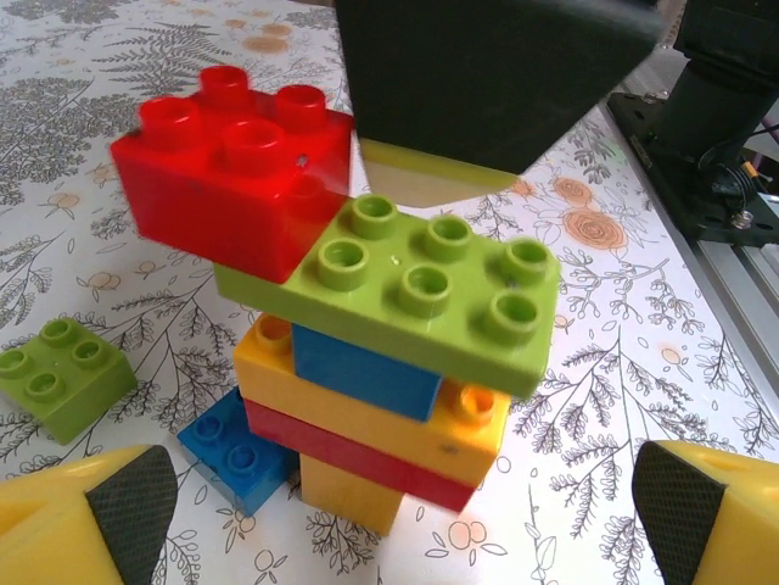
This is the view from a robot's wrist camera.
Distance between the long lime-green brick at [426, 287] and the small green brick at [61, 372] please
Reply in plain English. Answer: The long lime-green brick at [426, 287] and the small green brick at [61, 372] sit about 5.7in from each other.
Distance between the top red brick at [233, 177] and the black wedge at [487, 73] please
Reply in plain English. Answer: The top red brick at [233, 177] and the black wedge at [487, 73] sit about 1.9in from each other.
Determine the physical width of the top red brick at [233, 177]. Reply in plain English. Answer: Side to side, the width of the top red brick at [233, 177] is about 1.5in.
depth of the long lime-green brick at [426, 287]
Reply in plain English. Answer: Seen from the camera, the long lime-green brick at [426, 287] lies at a depth of 3.3in.
